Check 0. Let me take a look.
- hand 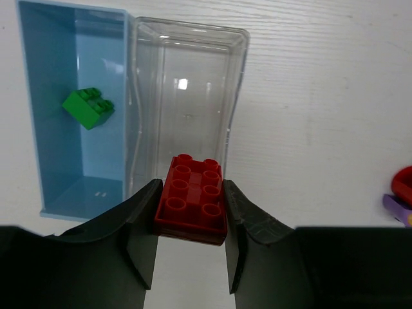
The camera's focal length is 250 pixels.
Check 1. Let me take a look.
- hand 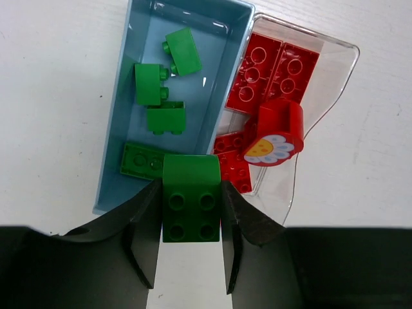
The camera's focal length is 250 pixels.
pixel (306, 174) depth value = 273 mm.
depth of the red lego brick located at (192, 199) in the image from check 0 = 124 mm.
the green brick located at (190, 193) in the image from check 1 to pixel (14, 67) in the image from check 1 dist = 208 mm.
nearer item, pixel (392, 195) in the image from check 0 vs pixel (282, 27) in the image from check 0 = Pixel (282, 27) in the image from check 0.
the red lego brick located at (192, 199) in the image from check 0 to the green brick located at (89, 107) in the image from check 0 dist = 150 mm.
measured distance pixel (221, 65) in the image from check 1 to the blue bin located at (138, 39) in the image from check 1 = 70 mm.
